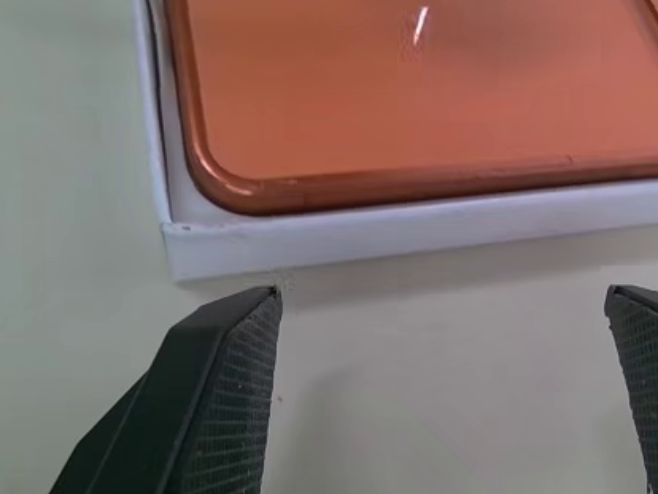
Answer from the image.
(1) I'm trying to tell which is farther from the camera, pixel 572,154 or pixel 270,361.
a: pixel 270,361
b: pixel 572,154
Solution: b
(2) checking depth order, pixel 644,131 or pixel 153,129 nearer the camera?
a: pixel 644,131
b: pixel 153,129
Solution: b
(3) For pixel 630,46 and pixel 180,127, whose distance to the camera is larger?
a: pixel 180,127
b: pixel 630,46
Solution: b
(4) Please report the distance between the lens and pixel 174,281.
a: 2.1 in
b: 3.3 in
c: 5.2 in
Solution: c
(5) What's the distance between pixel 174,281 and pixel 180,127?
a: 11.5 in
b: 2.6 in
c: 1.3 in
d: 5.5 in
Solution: c
